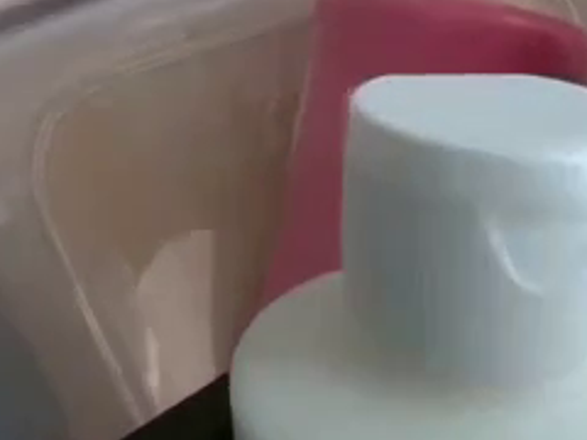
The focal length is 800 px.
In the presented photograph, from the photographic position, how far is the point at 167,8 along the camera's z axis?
161 millimetres

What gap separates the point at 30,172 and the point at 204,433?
0.320 feet

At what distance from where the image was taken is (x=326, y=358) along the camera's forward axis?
7.8 cm

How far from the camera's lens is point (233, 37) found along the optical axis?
163mm

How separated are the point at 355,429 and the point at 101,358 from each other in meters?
0.12

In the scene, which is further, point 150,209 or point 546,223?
point 150,209

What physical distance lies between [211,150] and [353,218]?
9.9 cm

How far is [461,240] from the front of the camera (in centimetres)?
6.5

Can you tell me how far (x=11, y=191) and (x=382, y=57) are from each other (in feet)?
0.28

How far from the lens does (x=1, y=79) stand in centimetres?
16.1

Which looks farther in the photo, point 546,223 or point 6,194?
point 6,194

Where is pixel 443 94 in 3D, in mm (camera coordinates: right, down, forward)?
(14, -12, 76)

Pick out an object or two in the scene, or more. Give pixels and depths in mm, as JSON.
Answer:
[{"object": "pink-red bottle", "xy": [436, 47], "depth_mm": 117}]

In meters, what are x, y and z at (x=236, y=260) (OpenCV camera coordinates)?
(-0.012, 0.009, 0.175)

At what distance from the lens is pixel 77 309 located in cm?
17.3

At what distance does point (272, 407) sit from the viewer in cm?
7.6

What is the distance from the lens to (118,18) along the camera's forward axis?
16.0cm
